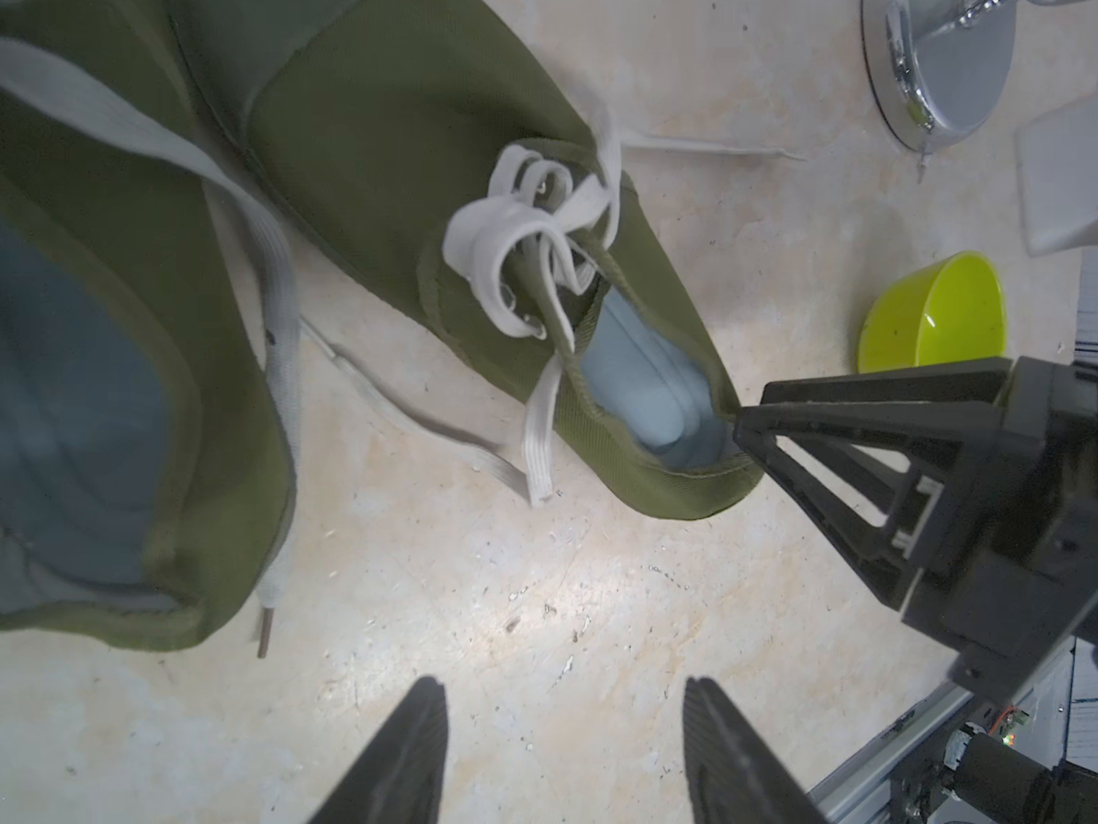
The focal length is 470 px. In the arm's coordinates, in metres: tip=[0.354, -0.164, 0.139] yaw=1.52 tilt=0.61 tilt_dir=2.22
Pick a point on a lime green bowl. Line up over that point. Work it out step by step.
Lime green bowl: pixel (960, 315)
Going straight down, the gripper lands at: (412, 521)
Error right in the image ≈ 0.360 m
Error up in the image ≈ 0.096 m
Image right, in the arm's axes = (cos(yaw), sin(yaw)) = (cos(1.52), sin(1.52)) = (0.051, 0.999)
Image up, in the arm's axes = (-sin(yaw), cos(yaw)) = (-0.999, 0.051)
Move = error right × image right + error up × image up = 0.360 × (0.051, 0.999) + 0.096 × (-0.999, 0.051) = (-0.078, 0.365) m
New position = tip + move = (0.354, -0.164) + (-0.078, 0.365) = (0.276, 0.201) m
Distance to move = √((-0.078)² + 0.365²) = 0.373 m
Lined up before moving (within 0.02 m)? 0.373 ≥ 0.02, so no
